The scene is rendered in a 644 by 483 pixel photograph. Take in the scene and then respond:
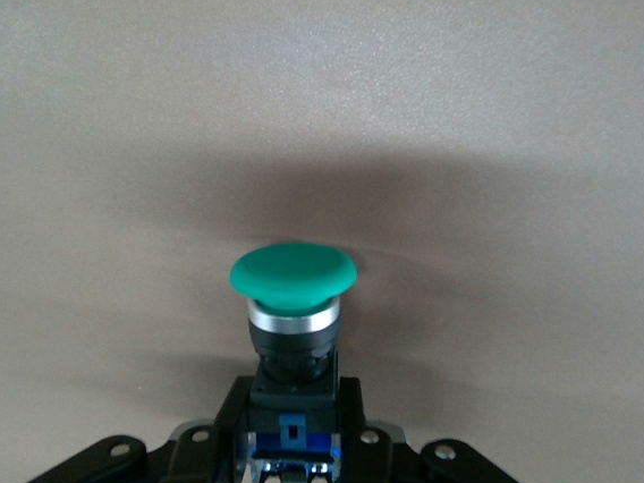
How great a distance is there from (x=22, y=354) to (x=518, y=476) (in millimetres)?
212

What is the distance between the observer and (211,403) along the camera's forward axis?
181 millimetres

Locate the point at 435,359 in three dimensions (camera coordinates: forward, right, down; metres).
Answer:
(0.164, 0.043, 0.045)

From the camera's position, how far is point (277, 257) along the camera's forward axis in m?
0.143

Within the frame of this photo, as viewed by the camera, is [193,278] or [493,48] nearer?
[493,48]

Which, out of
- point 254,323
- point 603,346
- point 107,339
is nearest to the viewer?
point 254,323

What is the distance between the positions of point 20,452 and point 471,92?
24.3 centimetres

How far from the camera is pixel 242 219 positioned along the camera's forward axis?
16.1 centimetres

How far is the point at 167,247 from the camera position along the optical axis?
0.549 feet

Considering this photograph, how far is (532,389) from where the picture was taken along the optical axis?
6.38 inches

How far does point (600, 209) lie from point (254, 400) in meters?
0.129

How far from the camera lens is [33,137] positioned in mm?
164

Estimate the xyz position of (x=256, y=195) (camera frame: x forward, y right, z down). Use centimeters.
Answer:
(15.8, -2.3, -1.6)

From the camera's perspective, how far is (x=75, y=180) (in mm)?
166

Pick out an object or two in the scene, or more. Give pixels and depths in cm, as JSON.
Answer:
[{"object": "button", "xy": [293, 352], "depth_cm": 13.2}]

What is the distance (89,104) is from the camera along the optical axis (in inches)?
6.24

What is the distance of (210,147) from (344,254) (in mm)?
61

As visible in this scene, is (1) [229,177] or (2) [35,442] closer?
(1) [229,177]
